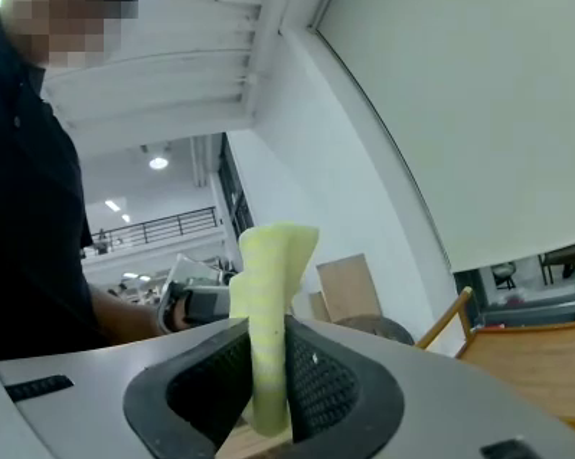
How far off is point x=330, y=207 from whoever took this picture? In cm, please.
Maybe 144.0 cm.
Not the pixel distance, the real one: how far is point x=330, y=207 from point x=300, y=45? In cm, please.
About 112.2 cm.
Please tell me the depth of point x=322, y=117 as seen from the camera. In cm, please.
124.3 cm.
What depth does the camera see point x=319, y=22 at? In cm, please.
Roughly 117.9 cm.
